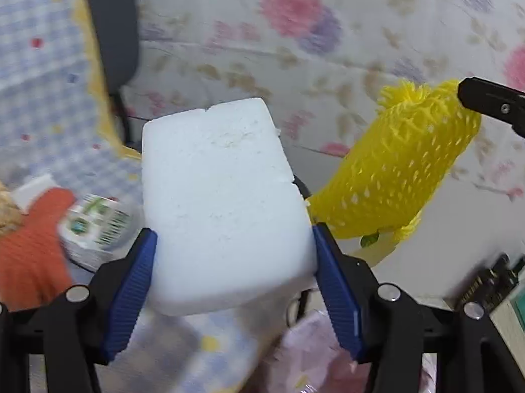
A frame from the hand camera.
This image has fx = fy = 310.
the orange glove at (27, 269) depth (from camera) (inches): 8.6
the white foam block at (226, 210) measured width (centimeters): 6.5
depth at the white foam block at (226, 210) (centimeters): 12.3
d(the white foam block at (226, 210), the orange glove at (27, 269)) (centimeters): 21.9
